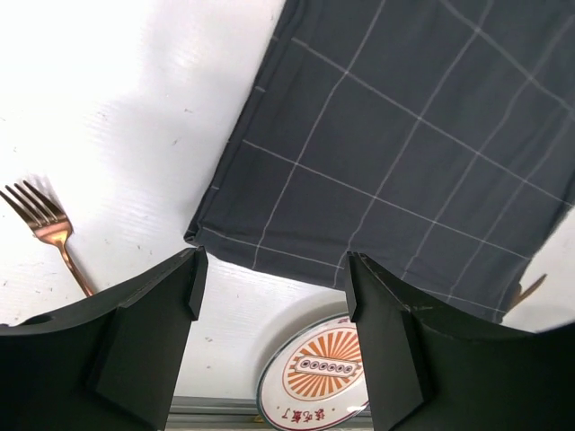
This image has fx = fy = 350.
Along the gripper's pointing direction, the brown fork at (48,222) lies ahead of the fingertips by 3.4 in.
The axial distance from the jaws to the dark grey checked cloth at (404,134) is 8.0 in.
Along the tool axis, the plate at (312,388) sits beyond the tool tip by 1.5 in.
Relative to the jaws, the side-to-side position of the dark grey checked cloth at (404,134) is 4.7 in right.
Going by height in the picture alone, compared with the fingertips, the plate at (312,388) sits lower.
